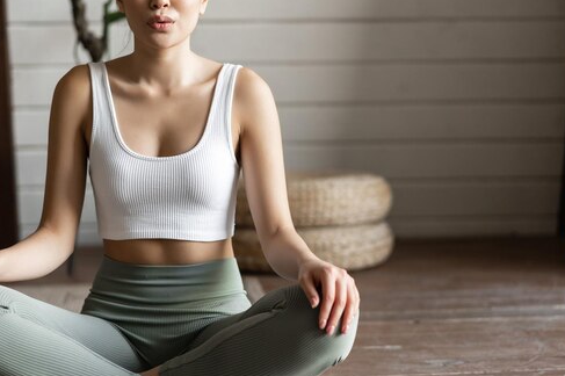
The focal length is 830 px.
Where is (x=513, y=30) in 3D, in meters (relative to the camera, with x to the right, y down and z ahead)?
(0.79, -0.54, 2.87)

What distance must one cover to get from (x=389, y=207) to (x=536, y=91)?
29.5 inches

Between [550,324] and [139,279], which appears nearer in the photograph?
[139,279]

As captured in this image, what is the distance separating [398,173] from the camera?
2.95 metres

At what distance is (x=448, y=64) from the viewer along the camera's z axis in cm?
288

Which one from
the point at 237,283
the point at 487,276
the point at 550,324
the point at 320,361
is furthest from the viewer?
the point at 487,276

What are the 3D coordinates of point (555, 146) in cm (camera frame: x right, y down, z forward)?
(97, -15, 297)

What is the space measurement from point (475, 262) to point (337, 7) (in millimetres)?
957

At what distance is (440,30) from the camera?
285 cm

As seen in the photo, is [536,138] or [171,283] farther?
[536,138]

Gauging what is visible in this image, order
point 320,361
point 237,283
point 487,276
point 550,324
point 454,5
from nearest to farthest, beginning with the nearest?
1. point 320,361
2. point 237,283
3. point 550,324
4. point 487,276
5. point 454,5

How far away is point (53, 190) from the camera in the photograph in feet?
4.57

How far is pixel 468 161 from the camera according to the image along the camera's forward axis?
295 cm

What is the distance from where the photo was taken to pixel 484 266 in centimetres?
254

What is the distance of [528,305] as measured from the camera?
2092 millimetres

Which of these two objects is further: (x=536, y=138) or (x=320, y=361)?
(x=536, y=138)

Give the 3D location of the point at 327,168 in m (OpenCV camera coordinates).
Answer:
(0.16, -0.07, 2.92)

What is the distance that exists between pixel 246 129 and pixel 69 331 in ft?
1.43

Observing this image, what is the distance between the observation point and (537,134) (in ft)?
9.69

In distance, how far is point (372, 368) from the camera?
5.41 ft

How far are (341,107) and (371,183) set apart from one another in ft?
1.40

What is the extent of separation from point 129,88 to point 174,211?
23 cm

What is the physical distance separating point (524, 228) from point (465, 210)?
23 cm
